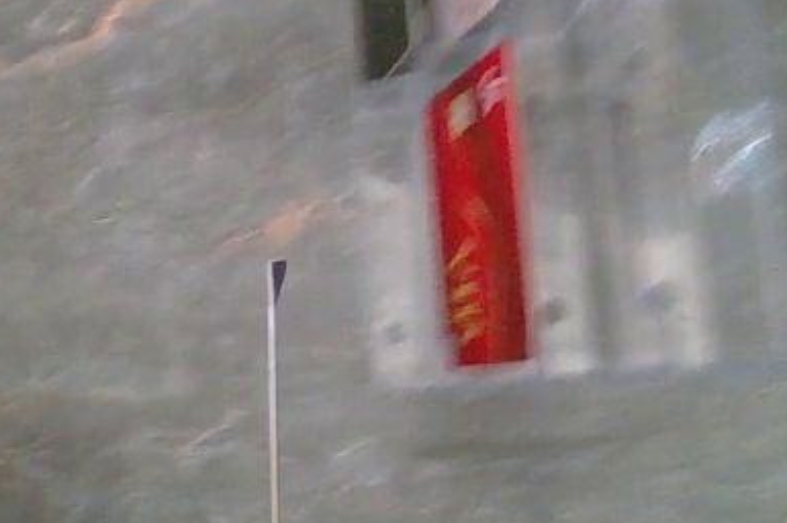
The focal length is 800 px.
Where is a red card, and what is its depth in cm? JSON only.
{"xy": [473, 133], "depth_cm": 22.7}
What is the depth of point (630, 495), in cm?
25.7
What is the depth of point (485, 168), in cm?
22.0
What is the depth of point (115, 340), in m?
0.307
